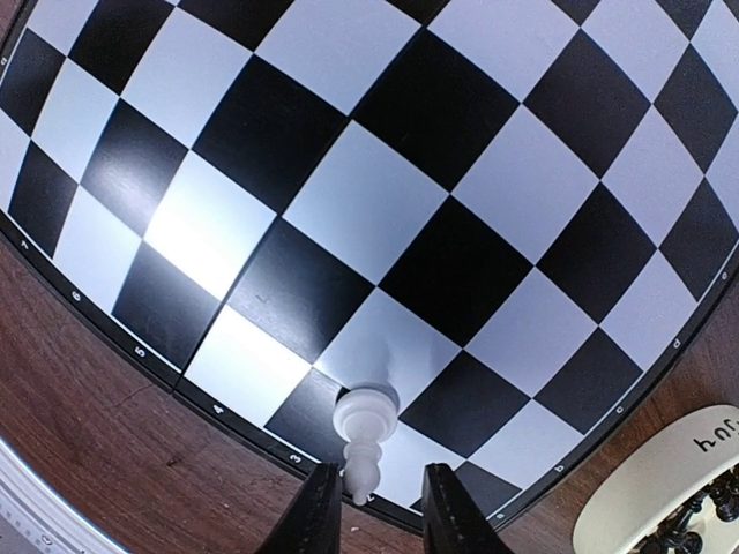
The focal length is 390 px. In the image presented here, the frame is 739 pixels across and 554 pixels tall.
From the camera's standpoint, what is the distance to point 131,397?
0.459ft

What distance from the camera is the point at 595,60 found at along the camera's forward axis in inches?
3.45

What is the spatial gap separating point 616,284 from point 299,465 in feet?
0.400

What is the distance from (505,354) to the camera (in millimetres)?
112

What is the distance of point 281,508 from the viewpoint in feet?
0.506

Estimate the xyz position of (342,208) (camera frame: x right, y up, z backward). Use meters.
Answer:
(-0.009, 0.017, -0.101)

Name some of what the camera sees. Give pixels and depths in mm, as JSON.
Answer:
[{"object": "board", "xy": [439, 266], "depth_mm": 105}]

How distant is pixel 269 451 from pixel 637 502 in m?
0.155

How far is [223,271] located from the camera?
107 mm

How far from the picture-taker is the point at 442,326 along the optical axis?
4.32 inches

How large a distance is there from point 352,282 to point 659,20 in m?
0.128

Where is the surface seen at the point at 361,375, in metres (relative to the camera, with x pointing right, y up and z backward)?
(-0.004, -0.030, -0.115)

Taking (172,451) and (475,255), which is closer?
(475,255)

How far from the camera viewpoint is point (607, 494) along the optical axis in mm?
142

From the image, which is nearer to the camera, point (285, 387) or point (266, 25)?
point (266, 25)

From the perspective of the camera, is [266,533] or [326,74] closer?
[326,74]

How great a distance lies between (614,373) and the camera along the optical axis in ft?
0.374

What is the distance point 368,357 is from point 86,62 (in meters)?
0.131
